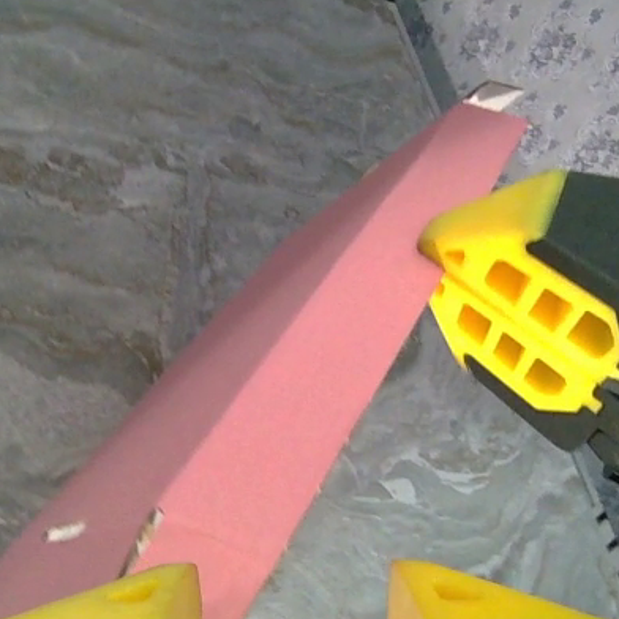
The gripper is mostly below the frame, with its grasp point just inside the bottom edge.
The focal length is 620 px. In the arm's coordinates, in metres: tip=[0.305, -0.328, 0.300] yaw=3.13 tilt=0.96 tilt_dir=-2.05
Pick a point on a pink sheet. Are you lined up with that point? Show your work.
Pink sheet: pixel (231, 444)
Going straight down, the gripper lands at: (221, 596)
Gap right in the picture ≈ 0.005 m
Gap up in the picture ≈ 0.030 m
Picture right, in the arm's axes = (cos(yaw), sin(yaw)) = (cos(3.13), sin(3.13)) = (-1.000, 0.012)
Picture up, in the arm's axes = (-sin(yaw), cos(yaw)) = (-0.012, -1.000)
Move = gap right × picture right + gap up × picture up = 0.005 × (-1.000, 0.012) + 0.030 × (-0.012, -1.000) = (-0.005, -0.030) m
Goal = tip + move = (0.305, -0.328) + (-0.005, -0.030) = (0.300, -0.358) m
Length of the move = √((-0.005)² + (-0.030)²) = 0.030 m
Lined up (within 0.02 m)? 0.030 ≥ 0.02, so no
